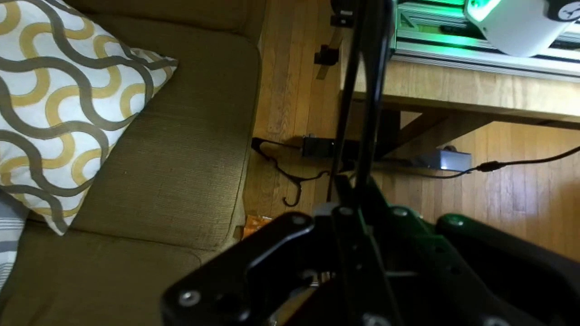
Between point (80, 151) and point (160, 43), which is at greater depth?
point (160, 43)

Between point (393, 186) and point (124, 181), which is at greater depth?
point (393, 186)

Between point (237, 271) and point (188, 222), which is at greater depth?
point (188, 222)

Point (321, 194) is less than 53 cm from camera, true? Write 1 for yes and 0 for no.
0

